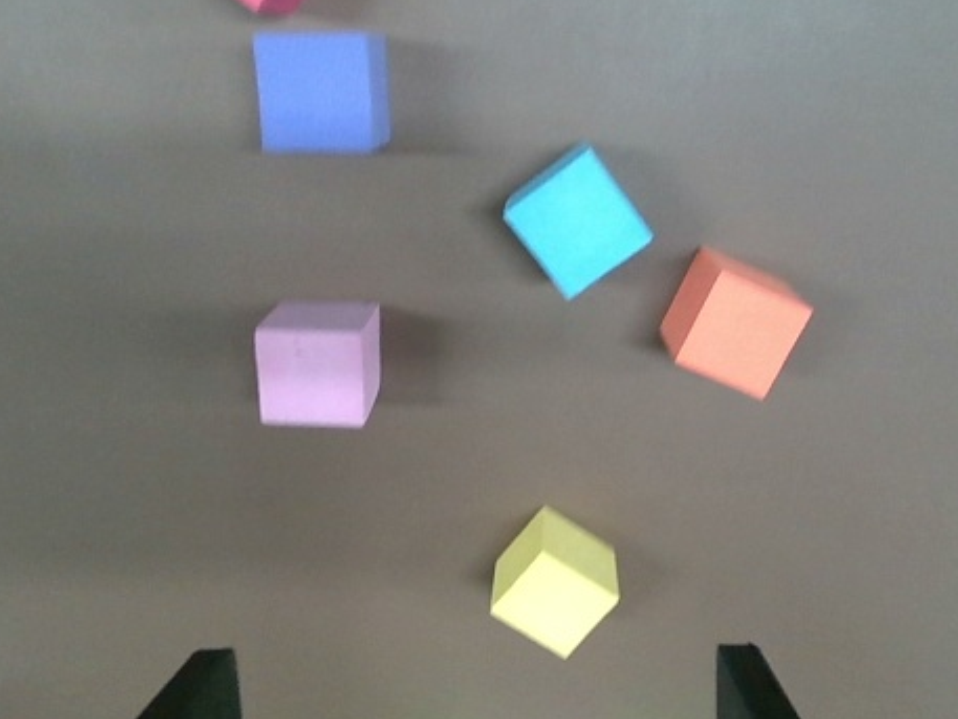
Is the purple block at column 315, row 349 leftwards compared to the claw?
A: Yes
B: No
A
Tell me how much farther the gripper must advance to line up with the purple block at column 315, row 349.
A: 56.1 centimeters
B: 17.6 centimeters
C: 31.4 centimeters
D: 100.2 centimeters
C
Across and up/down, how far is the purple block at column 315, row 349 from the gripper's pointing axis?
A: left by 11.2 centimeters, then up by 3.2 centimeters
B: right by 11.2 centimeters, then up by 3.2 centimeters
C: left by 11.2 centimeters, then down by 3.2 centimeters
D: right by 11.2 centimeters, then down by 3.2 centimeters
A
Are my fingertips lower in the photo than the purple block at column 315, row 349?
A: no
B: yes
B
